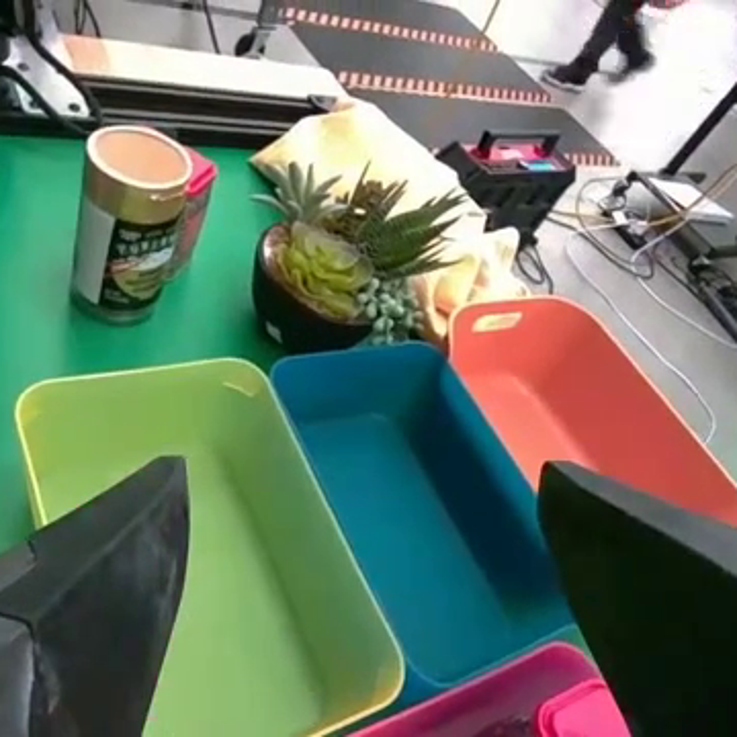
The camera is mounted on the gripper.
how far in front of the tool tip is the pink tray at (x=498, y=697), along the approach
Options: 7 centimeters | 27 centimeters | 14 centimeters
14 centimeters
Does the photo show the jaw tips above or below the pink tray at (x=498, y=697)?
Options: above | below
above
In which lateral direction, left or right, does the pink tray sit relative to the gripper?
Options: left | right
right
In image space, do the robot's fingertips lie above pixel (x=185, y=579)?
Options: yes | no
yes
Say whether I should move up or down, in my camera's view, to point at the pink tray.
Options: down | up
down
